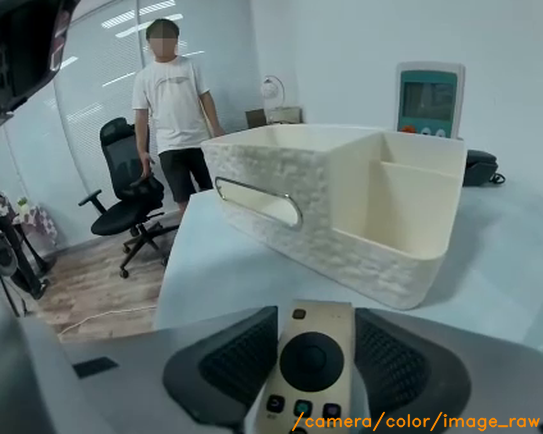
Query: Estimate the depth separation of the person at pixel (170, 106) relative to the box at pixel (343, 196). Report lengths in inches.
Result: 41.0 inches
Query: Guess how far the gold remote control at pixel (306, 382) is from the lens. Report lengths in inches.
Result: 3.2 inches
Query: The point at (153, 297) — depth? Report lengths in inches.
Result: 48.0 inches
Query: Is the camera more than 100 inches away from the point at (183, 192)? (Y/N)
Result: N
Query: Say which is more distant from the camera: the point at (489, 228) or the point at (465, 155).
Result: the point at (489, 228)
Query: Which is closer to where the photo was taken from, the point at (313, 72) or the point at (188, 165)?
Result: the point at (313, 72)
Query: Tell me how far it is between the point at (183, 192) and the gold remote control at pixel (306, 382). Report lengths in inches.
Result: 57.8 inches
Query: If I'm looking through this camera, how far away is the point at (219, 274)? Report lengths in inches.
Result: 7.2 inches
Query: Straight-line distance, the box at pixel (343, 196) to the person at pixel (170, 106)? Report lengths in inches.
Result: 57.4 inches
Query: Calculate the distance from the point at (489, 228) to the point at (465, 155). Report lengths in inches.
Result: 5.4 inches
